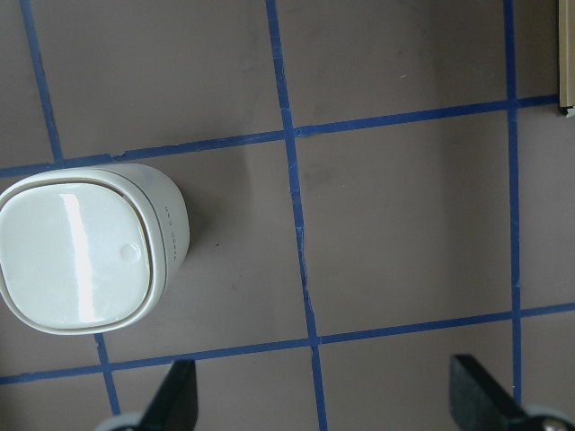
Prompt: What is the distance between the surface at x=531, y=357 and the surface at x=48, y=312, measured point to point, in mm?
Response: 516 millimetres

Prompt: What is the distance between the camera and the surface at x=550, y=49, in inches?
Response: 16.8 inches

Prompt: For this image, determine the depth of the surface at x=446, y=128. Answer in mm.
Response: 440 millimetres

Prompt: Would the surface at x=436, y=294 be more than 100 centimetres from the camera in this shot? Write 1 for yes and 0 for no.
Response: 0

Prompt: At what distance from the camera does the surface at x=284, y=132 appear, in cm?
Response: 43.6 centimetres

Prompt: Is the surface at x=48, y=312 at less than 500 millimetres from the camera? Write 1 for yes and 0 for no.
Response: 1

